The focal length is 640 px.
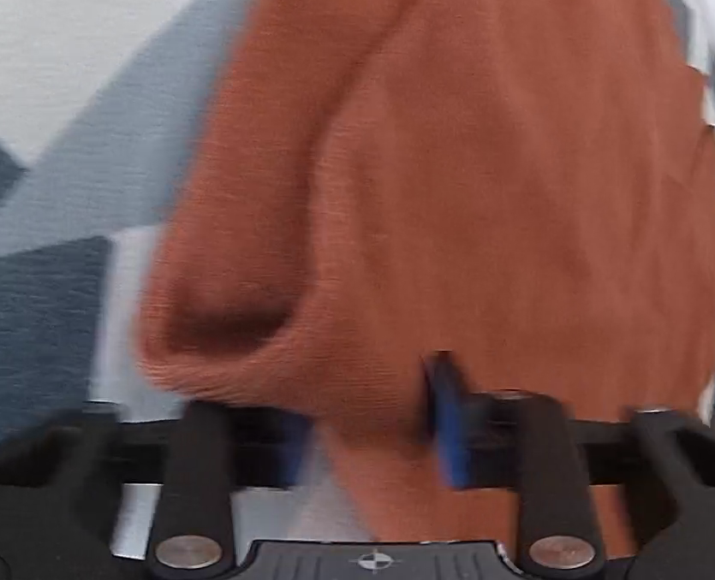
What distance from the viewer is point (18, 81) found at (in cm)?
11.0

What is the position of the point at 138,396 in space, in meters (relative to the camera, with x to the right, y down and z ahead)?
(-0.048, 0.024, 0.134)

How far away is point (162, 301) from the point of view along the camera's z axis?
132 mm

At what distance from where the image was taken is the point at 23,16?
10.8cm

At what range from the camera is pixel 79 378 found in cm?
12.4

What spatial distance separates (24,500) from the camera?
6.6 cm

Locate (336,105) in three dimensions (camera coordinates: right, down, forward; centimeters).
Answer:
(-0.6, -4.7, 15.6)

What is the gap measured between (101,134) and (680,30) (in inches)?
19.95

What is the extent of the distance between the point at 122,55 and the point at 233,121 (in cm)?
3.0

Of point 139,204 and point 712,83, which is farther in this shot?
point 712,83

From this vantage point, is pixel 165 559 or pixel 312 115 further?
pixel 312 115

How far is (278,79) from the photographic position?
5.79 inches

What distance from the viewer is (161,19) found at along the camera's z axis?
0.133 metres

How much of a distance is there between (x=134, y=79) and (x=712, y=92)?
1.954 feet

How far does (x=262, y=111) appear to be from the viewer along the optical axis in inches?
5.71

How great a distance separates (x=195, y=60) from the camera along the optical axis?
0.465ft

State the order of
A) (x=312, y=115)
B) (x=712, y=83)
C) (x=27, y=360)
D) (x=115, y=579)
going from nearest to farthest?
(x=115, y=579) → (x=27, y=360) → (x=312, y=115) → (x=712, y=83)

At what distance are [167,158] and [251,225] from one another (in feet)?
0.081

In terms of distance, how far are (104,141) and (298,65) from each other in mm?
52

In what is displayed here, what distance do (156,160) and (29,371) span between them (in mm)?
55

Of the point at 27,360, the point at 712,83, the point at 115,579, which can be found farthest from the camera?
the point at 712,83

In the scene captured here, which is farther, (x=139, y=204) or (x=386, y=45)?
(x=386, y=45)

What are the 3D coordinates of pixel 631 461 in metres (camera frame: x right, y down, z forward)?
(0.040, 0.027, 0.087)
